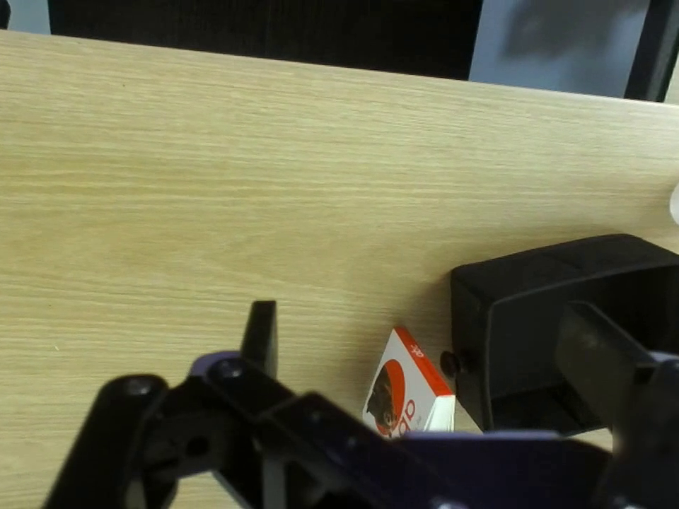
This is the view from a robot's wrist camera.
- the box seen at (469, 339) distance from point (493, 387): 95mm.
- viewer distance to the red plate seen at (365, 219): No red plate in this image.
